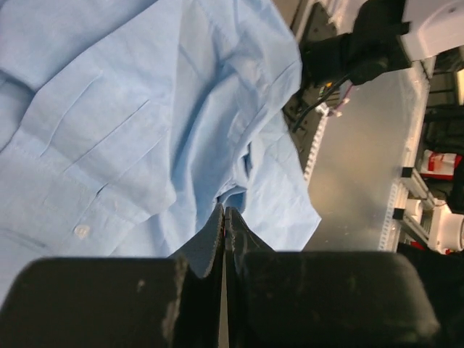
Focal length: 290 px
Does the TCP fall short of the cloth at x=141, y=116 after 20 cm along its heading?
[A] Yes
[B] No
[B] No
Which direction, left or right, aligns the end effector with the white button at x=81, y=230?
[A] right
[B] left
[B] left
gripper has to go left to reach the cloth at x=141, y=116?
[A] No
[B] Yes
[B] Yes
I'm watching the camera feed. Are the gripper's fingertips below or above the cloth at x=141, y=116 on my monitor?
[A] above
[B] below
[B] below
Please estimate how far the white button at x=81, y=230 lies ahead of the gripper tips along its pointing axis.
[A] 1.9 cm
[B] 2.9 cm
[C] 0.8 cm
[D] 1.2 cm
[B] 2.9 cm
